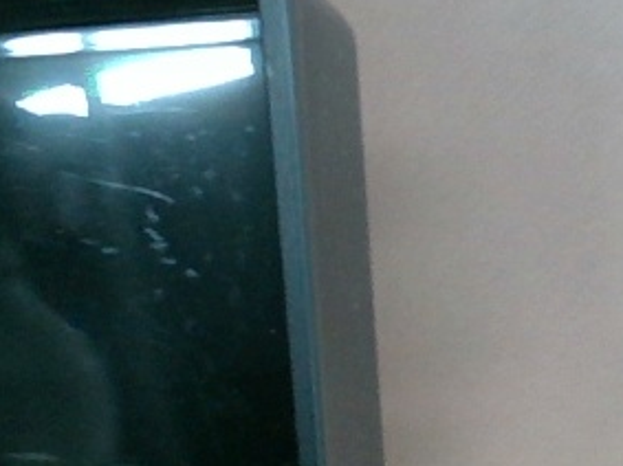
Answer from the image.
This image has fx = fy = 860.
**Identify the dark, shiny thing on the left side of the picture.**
A glossy dark panel, possibly a screen

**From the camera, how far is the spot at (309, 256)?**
11.6cm

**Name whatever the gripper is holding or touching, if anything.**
Nothing visible; no gripper in view

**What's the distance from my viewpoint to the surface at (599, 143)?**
23.5cm

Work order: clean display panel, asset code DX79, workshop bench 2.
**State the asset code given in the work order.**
DX79

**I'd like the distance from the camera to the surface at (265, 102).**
20.8cm

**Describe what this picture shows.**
A close-up of a glossy dark panel with bright reflections, white marks and a grey edge, next to a plain beige surface.

